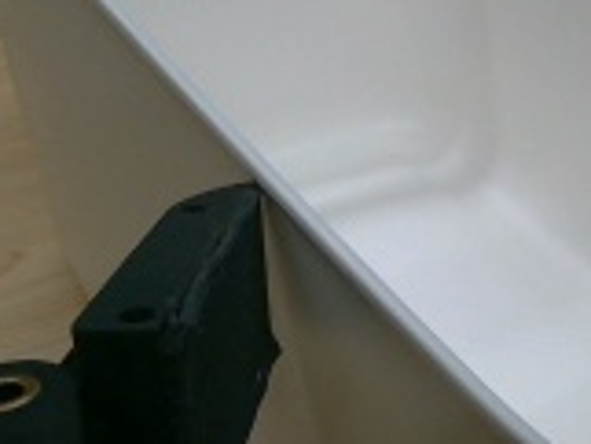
### Find out if the spot at pixel (387, 38) is farther than 0.6 metres from the camera
(Y/N)
N

### Depth of the spot at pixel (409, 398) from the viewer (m)? Tell me briefly.
Somewhere near 0.091 metres.

### What is the Euclidean distance between the spot at pixel (273, 229) and the spot at pixel (9, 306) (m)? Tell me briefly.
About 0.196 metres apart.

